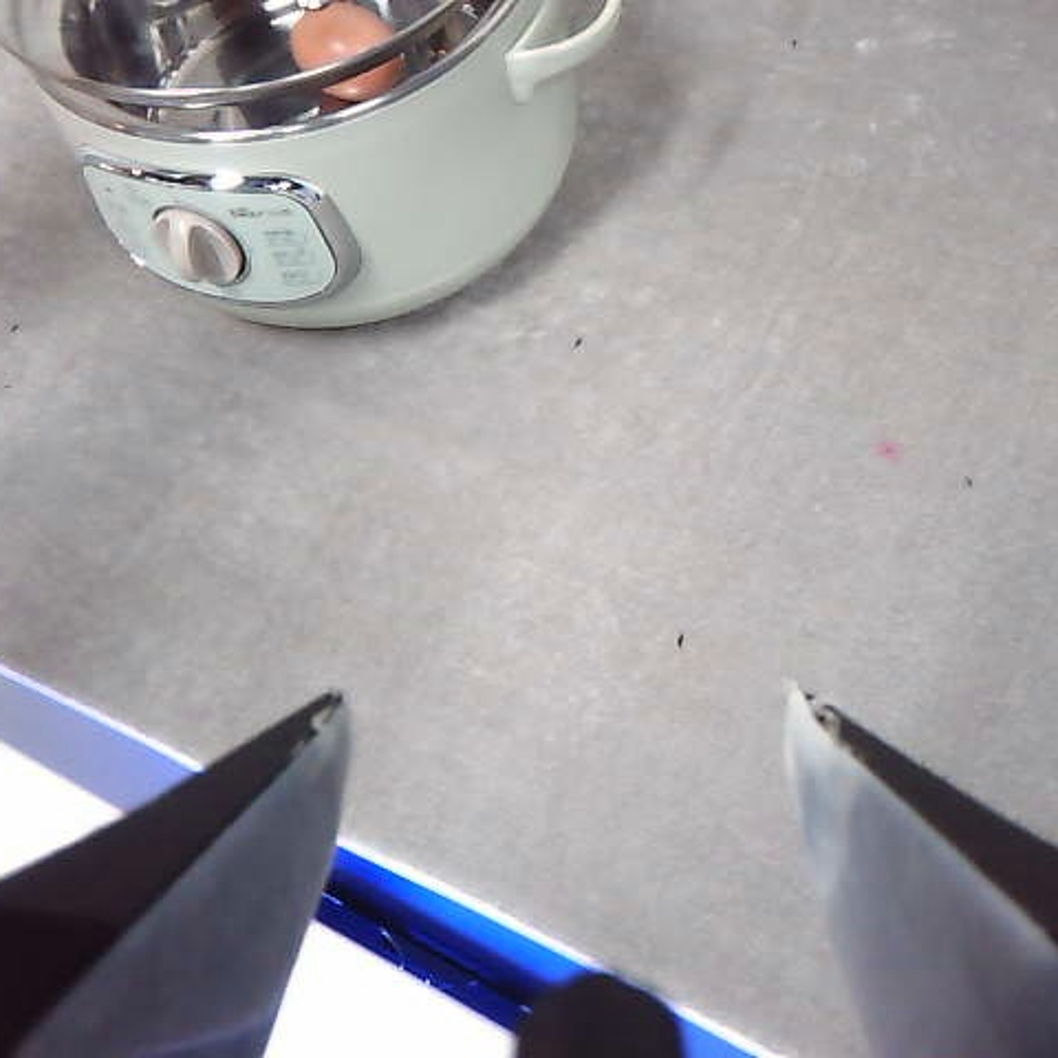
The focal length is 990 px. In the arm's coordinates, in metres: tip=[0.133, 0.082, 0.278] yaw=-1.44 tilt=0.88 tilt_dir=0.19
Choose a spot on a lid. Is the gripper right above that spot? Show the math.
Lid: at (150, 67)
Where the gripper would land: (627, 945)
Offset right in the image ~ -0.212 m
Offset up in the image ~ 0.361 m
Image right, in the arm's axes = (cos(yaw), sin(yaw)) = (cos(-1.44), sin(-1.44)) = (0.130, -0.991)
Image up, in the arm's axes = (-sin(yaw), cos(yaw)) = (0.991, 0.130)
Move = offset right * image right + offset up * image up = -0.212 * (0.130, -0.991) + 0.361 * (0.991, 0.130) = (0.330, 0.257) m
Target = tip + move = (0.133, 0.082) + (0.330, 0.257) = (0.463, 0.339) m
Distance to move = sqrt(0.330**2 + 0.257**2) = 0.418 m
Lined up (within 0.02 m)? 0.418 >= 0.02, so no
